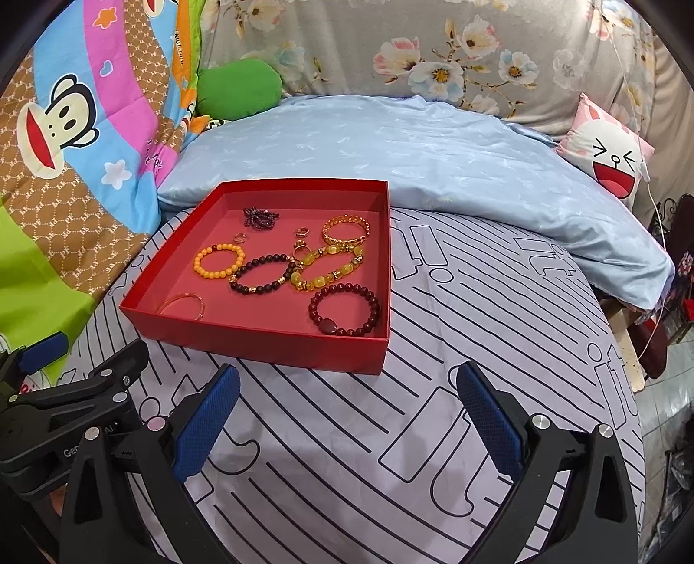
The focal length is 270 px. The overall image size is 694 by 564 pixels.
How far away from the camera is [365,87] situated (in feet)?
2.750

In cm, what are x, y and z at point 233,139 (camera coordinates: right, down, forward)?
(-28.4, -37.7, 54.3)

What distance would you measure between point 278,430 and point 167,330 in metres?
0.127

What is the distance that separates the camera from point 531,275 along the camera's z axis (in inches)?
10.85

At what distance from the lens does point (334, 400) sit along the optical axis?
0.614 feet

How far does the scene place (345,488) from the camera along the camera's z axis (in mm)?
143

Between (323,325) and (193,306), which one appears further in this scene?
(193,306)

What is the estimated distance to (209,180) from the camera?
374 mm

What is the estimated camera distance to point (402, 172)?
15.07 inches

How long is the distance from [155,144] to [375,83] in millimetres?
827

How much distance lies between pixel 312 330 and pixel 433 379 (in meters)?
0.109

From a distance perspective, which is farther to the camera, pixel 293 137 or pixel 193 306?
pixel 293 137

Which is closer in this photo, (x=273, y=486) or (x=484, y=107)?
(x=273, y=486)

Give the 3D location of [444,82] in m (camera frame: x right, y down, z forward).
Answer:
(0.375, -0.818, 0.762)

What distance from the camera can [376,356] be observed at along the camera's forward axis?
6.96 inches

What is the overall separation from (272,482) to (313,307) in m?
0.151

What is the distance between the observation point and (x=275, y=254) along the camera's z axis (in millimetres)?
290

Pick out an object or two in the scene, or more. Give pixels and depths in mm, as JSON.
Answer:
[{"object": "bed", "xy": [433, 434], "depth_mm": 167}]
